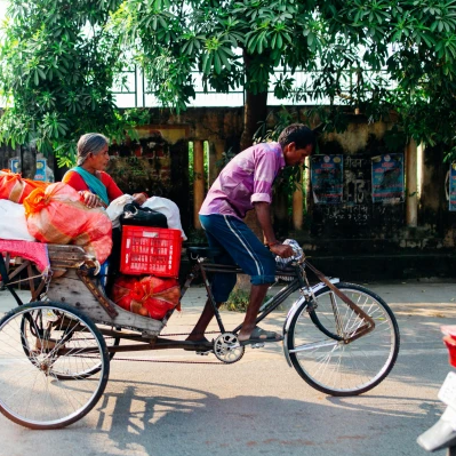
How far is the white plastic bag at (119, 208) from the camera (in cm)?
443.0
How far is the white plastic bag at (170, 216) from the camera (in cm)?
442.6
